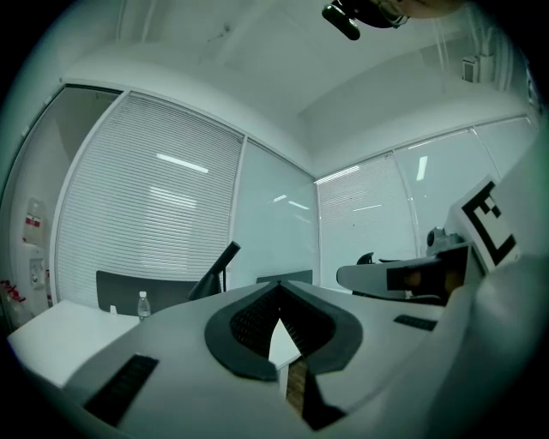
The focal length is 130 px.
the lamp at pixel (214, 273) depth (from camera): 0.46 m
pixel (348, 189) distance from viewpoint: 1.52 m
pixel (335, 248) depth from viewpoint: 1.54 m
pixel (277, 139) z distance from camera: 1.52 m
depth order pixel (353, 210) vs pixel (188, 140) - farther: Pixel (353, 210)
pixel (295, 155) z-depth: 1.70 m
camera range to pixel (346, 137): 1.58 m
